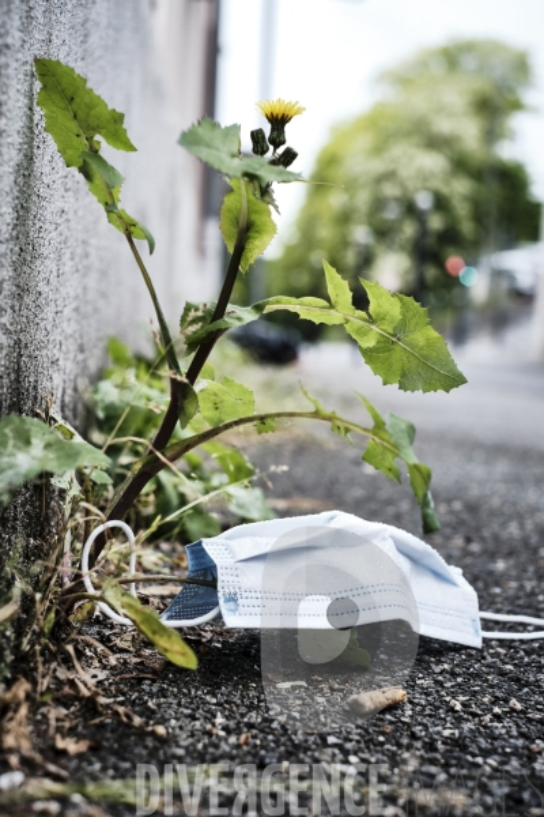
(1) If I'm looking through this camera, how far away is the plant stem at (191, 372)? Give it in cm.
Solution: 74.1 cm
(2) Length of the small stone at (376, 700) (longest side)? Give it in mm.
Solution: 32 mm
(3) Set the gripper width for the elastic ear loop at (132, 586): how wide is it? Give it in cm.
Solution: 4.0 cm
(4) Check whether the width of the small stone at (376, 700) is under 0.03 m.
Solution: yes
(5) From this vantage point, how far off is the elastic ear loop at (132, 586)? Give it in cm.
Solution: 77.3 cm
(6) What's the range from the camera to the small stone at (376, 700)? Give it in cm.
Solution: 69.7 cm
